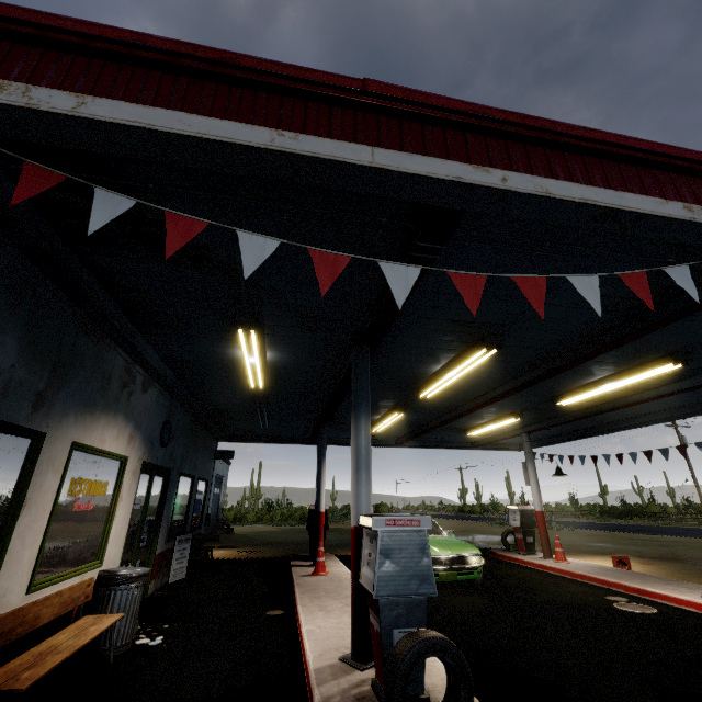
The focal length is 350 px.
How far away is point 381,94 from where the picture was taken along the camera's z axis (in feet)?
8.55

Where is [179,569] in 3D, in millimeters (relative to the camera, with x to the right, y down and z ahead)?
(-3997, 5095, 8172)

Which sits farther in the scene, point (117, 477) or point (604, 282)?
point (117, 477)

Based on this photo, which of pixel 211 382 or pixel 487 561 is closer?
pixel 211 382

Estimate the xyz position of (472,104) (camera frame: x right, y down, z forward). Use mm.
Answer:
(959, -1948, 2777)

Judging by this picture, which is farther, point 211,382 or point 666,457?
point 666,457

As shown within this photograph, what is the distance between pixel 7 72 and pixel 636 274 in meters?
4.70

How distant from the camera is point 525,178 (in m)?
2.69

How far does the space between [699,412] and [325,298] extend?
10.9 meters

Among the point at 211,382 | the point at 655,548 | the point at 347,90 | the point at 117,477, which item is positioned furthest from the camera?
the point at 655,548

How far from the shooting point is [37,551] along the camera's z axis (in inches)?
151

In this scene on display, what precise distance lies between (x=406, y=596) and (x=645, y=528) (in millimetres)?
28815

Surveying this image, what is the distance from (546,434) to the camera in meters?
14.0

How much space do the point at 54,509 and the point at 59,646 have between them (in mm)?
1360

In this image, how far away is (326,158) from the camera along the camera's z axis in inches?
93.1

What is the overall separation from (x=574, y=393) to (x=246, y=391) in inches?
306

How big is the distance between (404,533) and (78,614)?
14.4 ft

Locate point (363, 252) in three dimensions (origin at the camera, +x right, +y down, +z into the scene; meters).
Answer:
(0.13, -1.04, 3.73)

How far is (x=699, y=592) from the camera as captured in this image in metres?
7.03

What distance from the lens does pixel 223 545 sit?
51.8ft

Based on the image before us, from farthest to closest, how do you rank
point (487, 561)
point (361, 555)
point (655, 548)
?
point (655, 548), point (487, 561), point (361, 555)

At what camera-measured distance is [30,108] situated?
206cm

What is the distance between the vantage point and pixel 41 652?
3508 millimetres
